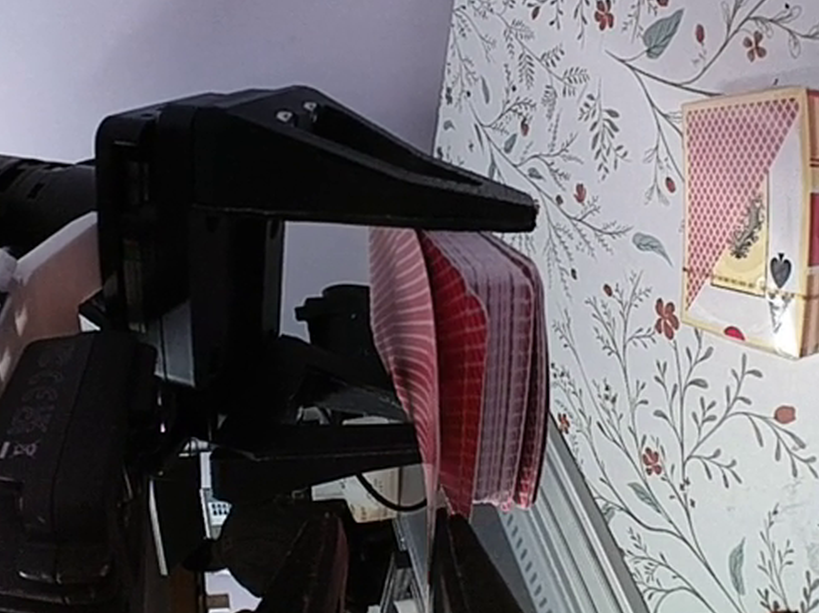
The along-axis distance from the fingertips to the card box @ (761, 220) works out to 9 cm.
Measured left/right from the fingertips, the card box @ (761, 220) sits 13 cm to the right.
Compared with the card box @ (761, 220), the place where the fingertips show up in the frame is lower.
